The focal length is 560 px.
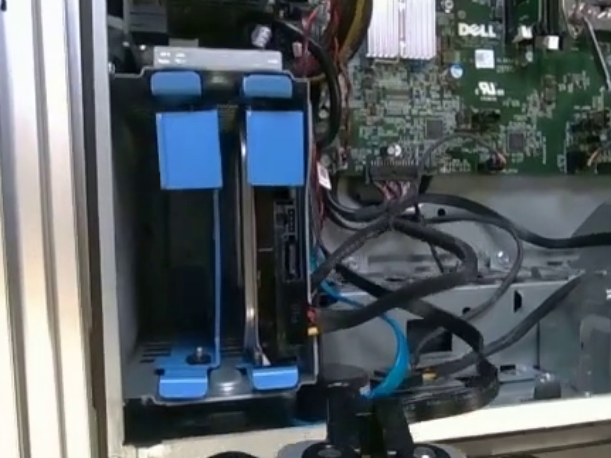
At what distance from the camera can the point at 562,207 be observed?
394 millimetres

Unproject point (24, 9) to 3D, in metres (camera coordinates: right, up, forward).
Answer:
(-0.160, 0.126, 0.326)

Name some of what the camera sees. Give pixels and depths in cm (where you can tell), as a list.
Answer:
- disk (288, 255): 20.8 cm
- blue wire (401, 356)

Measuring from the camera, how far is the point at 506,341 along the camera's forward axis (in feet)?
0.89

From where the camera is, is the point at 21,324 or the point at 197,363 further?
the point at 21,324

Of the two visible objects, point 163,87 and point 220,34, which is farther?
point 220,34

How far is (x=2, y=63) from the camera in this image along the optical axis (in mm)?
323

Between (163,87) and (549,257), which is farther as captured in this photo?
(549,257)

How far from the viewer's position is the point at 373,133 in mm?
353

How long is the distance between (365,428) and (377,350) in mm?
133

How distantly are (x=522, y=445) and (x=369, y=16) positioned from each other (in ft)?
0.70

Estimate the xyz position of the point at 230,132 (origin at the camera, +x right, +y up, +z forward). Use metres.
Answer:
(-0.028, 0.035, 0.209)

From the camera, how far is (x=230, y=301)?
234 millimetres

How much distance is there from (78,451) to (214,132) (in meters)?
0.23

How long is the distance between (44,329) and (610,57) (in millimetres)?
409

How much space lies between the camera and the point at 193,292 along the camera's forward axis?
1.090 feet

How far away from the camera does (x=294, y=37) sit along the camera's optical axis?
269 mm

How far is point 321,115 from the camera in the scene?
0.30 metres
